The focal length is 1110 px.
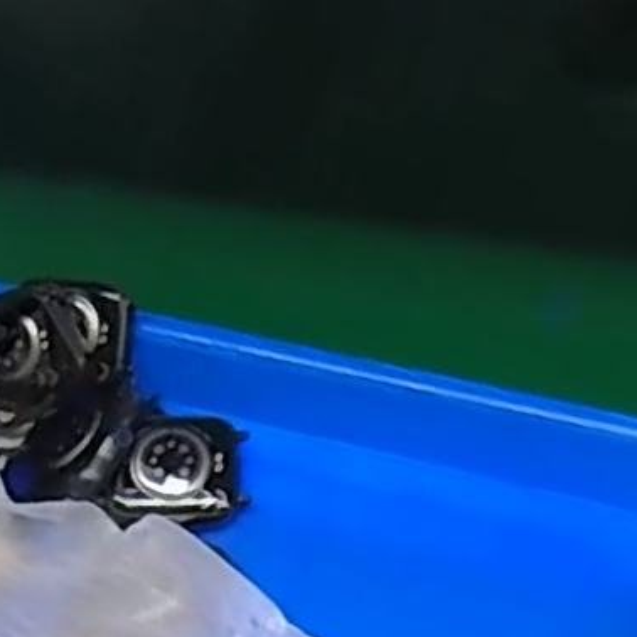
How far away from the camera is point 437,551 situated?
0.34 m

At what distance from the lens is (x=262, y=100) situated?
0.73 m

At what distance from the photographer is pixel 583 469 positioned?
0.34 metres

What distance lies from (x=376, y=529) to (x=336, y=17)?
46.2 centimetres

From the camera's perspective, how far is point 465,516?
0.35 m

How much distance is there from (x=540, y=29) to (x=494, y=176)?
0.470 feet

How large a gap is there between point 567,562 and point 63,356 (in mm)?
172

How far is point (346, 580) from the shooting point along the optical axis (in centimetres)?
34.5

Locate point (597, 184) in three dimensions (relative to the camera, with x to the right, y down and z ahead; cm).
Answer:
(27.0, -12.9, 106.8)

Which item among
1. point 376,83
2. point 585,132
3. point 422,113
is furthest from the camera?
point 585,132

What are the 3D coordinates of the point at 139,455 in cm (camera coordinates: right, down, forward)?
(-5.7, 4.4, 35.1)

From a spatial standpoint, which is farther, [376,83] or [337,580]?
[376,83]

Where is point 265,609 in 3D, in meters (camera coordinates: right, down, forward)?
(-0.014, 0.076, 0.287)

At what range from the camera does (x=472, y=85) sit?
1079 millimetres

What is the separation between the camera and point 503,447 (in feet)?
1.15

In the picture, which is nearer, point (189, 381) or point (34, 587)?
point (34, 587)

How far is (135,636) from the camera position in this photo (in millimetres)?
309

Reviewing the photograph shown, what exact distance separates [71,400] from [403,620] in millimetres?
127

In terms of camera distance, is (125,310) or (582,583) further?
(125,310)

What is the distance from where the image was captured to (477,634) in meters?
0.33

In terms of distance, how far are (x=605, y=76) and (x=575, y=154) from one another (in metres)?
0.08

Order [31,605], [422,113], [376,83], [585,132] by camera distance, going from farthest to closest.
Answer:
1. [585,132]
2. [422,113]
3. [376,83]
4. [31,605]

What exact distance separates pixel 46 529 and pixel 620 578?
0.575 feet
